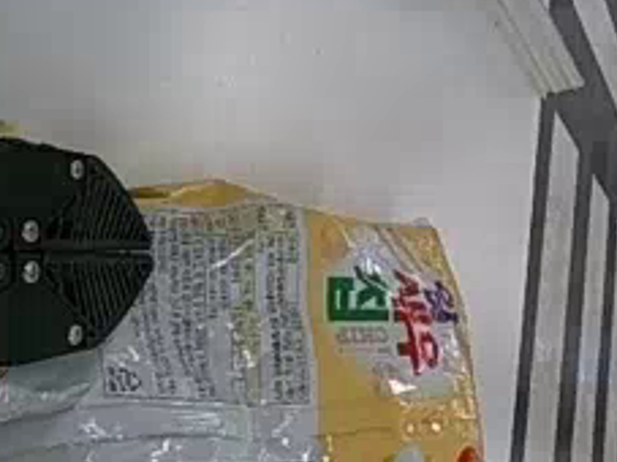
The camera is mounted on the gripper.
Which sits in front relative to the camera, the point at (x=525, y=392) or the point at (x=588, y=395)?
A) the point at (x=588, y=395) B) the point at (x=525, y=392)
B
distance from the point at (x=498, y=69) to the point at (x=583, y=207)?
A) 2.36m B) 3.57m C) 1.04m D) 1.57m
B
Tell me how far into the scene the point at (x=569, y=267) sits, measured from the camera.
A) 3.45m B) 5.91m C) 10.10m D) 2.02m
A
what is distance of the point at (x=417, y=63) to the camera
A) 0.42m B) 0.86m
A
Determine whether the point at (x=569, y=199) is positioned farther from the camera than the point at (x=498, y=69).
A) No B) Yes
B
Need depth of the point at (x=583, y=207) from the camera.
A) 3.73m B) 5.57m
A
